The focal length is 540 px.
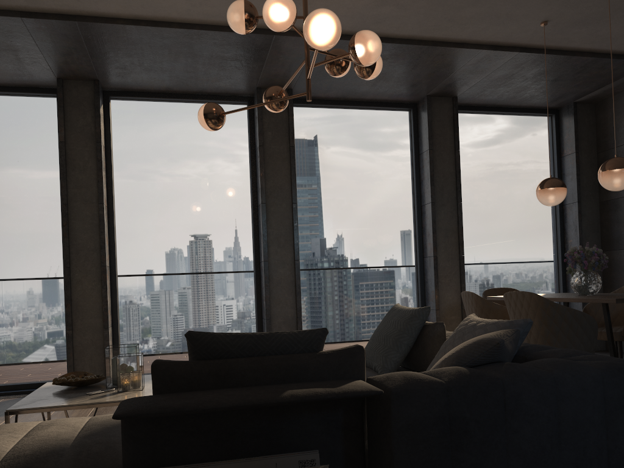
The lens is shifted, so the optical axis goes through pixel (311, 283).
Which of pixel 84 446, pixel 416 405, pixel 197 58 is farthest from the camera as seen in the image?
pixel 197 58

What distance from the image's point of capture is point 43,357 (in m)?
5.34

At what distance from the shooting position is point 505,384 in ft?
6.20

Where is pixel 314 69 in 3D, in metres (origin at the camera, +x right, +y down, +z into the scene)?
(0.02, -2.06, 5.18)

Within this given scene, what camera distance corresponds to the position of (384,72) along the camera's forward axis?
531 cm

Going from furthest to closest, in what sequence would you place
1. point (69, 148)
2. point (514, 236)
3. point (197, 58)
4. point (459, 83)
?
1. point (514, 236)
2. point (459, 83)
3. point (69, 148)
4. point (197, 58)

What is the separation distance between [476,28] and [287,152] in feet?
7.00

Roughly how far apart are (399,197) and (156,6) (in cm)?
329

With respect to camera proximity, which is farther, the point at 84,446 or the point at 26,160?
the point at 26,160

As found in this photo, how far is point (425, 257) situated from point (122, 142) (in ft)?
11.6

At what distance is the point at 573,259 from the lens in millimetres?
4106

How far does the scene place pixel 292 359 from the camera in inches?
76.7

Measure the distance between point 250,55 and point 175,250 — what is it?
208 centimetres

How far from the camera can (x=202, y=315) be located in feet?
18.7

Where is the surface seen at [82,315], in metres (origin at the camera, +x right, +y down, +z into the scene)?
(-2.21, 0.31, 5.18)

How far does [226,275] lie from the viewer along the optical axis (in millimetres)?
5768

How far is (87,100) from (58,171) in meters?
0.77

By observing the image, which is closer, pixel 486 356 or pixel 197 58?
pixel 486 356

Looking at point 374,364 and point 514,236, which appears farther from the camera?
point 514,236

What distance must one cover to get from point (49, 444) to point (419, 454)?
53.0 inches

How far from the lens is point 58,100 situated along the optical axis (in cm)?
513

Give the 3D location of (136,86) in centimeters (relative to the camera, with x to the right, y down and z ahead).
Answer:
(-177, -198, 542)

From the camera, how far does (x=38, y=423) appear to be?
240 cm
